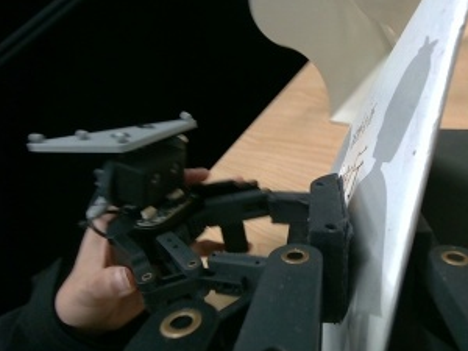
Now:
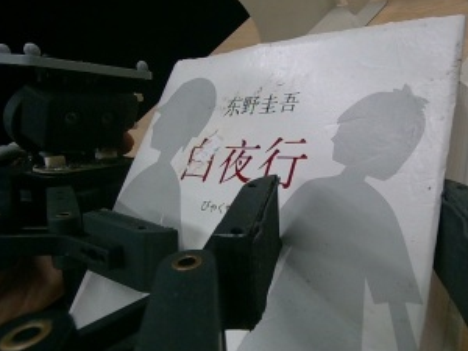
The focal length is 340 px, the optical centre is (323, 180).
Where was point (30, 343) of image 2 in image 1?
on the gripper
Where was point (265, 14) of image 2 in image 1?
[329, 68]
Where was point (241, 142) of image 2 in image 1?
hidden
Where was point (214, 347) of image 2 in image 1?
on the gripper
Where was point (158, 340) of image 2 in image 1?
on the gripper
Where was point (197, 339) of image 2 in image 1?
on the gripper
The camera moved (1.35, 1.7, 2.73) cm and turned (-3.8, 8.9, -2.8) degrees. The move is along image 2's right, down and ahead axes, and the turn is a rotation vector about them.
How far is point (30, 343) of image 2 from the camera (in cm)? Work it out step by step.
In image 1: it moves with the camera, so can't triangulate
Depth: about 4.8 cm
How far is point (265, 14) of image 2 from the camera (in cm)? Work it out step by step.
In image 1: (329, 68)
Lens distortion: small
Corrected for the turn = (329, 68) rotated by (3.8, -8.9, 2.8) degrees = (282, 40)
Disparity in y = 40 - 14 = 26 px
Pixels from centre = 40 - 180 = -140 px
Depth = (focal length * move down - pixels from centre * move ahead) / disparity = (340 * 1.7 - (-140) * 2.73) / 26 = (578 - (-382.2)) / 26 = 960.2 / 26 = 36.9 cm
